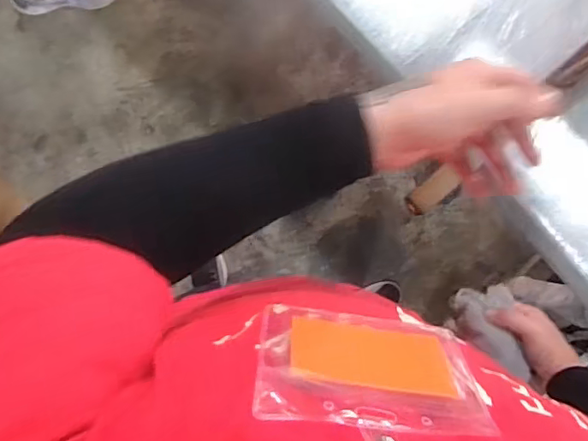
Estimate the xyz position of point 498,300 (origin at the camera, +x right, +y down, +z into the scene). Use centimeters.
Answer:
(24.5, 9.5, 65.6)

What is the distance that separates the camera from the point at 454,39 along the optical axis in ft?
2.617

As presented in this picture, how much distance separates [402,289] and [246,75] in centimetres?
70.8

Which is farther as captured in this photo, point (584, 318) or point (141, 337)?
point (584, 318)

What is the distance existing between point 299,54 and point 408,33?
2.438 ft

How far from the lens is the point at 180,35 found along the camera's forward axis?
64.53 inches

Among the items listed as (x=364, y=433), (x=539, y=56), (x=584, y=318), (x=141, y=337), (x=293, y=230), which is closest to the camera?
(x=364, y=433)

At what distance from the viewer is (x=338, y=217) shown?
1.481 m

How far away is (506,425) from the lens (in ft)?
0.810

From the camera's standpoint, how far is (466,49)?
0.797m

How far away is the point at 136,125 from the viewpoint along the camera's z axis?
1.489 meters

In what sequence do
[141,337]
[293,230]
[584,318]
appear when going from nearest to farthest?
1. [141,337]
2. [584,318]
3. [293,230]

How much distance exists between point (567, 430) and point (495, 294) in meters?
0.426

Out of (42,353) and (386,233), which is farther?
(386,233)

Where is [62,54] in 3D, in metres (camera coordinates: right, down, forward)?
(-0.600, -0.433, 1.522)

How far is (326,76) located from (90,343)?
134.2cm

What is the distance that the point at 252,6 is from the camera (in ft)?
4.904

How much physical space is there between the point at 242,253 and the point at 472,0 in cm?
88.7

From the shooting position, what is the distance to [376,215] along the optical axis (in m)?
1.477

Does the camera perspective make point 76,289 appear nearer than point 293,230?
Yes

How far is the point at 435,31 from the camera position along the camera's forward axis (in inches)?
31.53

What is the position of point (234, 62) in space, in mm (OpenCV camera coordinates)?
(-154, -419, 1506)

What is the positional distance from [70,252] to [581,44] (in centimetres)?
79.0
